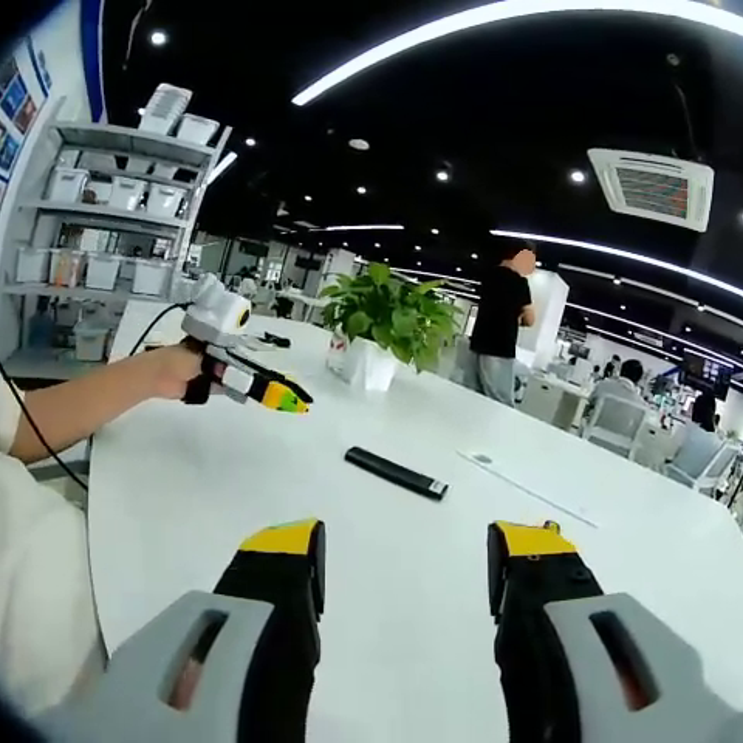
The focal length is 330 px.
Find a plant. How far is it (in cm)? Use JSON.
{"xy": [387, 318], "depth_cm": 76.5}
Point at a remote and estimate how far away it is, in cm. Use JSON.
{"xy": [397, 472], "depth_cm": 43.8}
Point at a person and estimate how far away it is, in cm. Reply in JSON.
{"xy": [503, 328], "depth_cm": 215.6}
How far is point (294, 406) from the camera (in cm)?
33.6
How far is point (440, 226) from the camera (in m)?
4.913
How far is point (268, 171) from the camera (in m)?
4.078
